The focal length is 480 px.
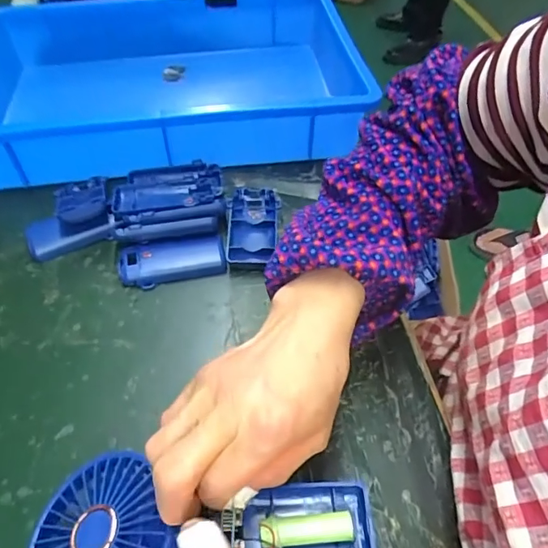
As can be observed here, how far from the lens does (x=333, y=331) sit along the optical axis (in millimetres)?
262

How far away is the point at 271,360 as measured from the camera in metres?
0.246

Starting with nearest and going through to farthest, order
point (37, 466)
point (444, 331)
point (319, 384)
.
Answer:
1. point (319, 384)
2. point (37, 466)
3. point (444, 331)

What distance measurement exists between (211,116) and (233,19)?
0.286 m

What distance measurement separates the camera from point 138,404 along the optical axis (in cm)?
35.3

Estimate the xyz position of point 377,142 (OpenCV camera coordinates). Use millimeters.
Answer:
(69, -88, 322)

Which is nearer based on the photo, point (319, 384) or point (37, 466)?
point (319, 384)

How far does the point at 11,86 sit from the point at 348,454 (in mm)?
660

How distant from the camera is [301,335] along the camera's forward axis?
26.0 centimetres

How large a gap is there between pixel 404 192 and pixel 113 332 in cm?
25.0

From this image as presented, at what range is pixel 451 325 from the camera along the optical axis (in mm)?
455

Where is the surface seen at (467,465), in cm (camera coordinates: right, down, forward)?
(11.1, 11.0, 27.5)

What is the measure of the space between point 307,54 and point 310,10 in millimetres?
62

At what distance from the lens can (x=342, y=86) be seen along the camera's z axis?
74.2 cm

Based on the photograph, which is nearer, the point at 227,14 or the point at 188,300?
the point at 188,300

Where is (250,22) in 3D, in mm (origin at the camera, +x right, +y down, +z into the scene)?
(-33, -346, 662)

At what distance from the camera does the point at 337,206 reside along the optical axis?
0.307 meters

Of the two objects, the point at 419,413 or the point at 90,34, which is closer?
the point at 419,413

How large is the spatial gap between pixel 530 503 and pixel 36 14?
72.3cm

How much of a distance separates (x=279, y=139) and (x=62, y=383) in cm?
31.1

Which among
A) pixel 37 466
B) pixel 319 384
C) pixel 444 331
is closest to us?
pixel 319 384

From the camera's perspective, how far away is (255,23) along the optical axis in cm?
66.5

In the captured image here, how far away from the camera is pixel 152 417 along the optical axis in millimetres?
349
